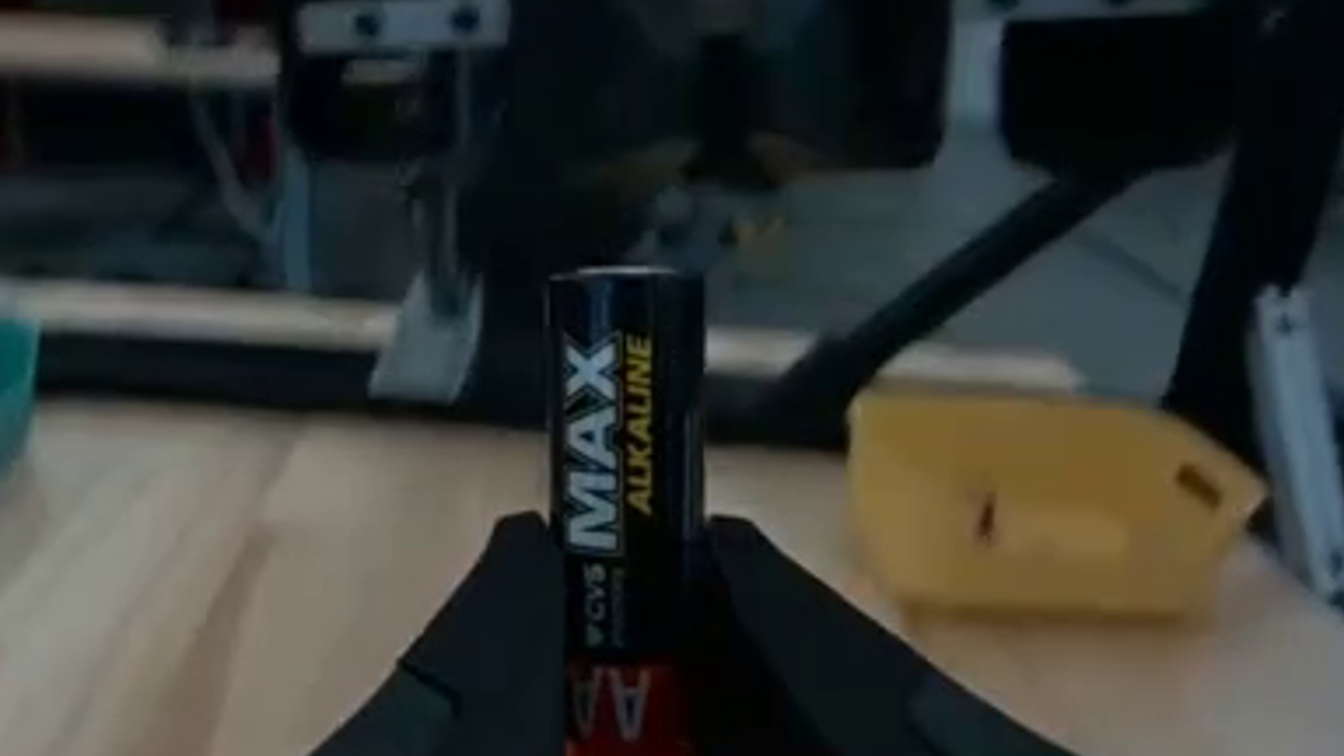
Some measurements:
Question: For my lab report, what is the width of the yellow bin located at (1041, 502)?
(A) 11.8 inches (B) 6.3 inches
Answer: B

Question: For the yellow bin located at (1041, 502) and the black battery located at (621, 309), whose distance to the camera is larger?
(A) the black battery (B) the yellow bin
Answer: B

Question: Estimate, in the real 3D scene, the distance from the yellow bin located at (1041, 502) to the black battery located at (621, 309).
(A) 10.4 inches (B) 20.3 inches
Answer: B

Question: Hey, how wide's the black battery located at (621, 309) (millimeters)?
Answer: 13 millimeters

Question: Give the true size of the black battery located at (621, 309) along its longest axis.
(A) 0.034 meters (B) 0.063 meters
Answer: A

